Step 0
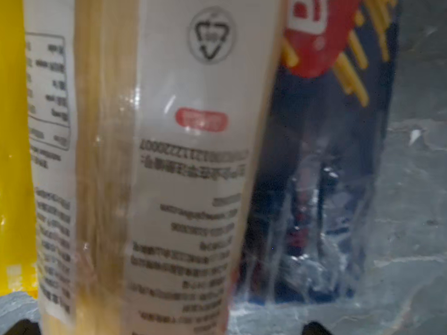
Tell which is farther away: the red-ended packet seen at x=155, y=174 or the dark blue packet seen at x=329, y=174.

The dark blue packet

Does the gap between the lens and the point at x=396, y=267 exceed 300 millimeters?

No

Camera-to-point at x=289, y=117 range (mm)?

Approximately 99 millimeters

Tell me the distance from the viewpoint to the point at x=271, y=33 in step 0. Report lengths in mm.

Approximately 75 millimeters

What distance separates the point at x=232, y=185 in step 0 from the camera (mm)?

Approximately 86 millimeters

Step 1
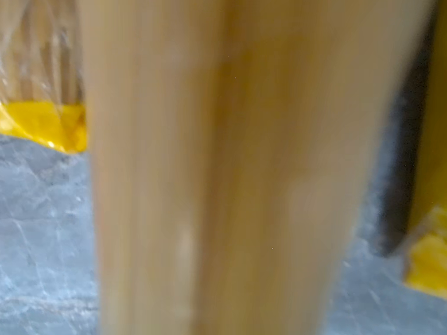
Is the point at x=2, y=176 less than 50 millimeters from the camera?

No

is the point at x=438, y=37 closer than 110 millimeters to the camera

Yes

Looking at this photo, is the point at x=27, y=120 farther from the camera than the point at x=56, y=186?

No

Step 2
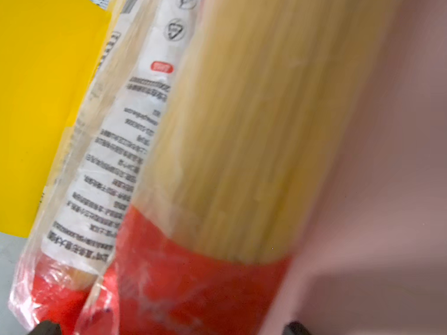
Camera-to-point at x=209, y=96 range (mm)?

Approximately 94 millimeters

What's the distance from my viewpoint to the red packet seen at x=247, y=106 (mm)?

Approximately 91 millimeters

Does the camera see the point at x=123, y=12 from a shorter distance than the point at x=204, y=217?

No

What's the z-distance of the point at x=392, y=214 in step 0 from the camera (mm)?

Approximately 177 millimeters

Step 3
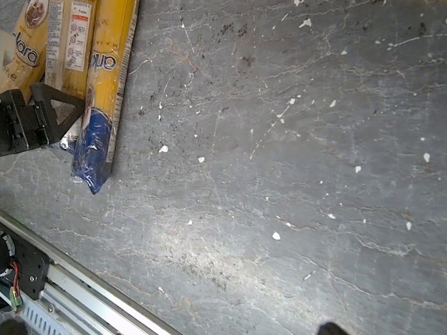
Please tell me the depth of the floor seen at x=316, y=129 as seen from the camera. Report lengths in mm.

Approximately 312 millimeters

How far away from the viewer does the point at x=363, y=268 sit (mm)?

Approximately 301 millimeters

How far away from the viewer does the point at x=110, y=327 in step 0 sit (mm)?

Approximately 95 millimeters

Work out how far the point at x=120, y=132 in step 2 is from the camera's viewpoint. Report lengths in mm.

Approximately 132 millimeters

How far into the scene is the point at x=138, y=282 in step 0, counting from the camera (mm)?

Approximately 89 millimeters

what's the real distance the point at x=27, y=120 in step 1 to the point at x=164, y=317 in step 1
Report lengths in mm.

Approximately 62 millimeters

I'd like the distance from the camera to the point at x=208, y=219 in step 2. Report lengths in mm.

Approximately 89 millimeters

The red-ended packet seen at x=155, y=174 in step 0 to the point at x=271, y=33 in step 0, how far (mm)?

Approximately 45 millimeters

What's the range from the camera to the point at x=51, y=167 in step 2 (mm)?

Approximately 207 millimeters

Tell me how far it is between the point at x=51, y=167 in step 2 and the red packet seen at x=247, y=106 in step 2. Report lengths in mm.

Approximately 181 millimeters

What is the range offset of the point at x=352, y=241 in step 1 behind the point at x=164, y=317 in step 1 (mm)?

Approximately 27 millimeters

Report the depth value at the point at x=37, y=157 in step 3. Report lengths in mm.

Approximately 437 millimeters

